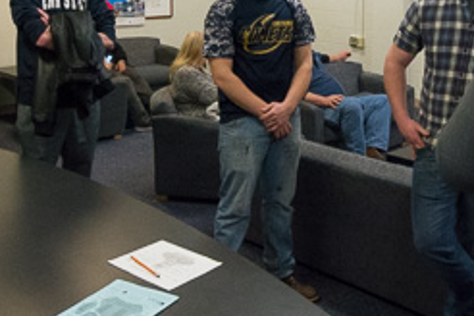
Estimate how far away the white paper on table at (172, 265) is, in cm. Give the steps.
Endpoints: (109, 260), (221, 263)
Physical size ≈ 26.6 cm
Size in pixels = √((221 − 109)² + (263 − 260)²) = 112 px
Focal length ≈ 700 px
Distance = focal length × physical size / size in pixels = 700 × 26.6 / 112 = 166.2 cm
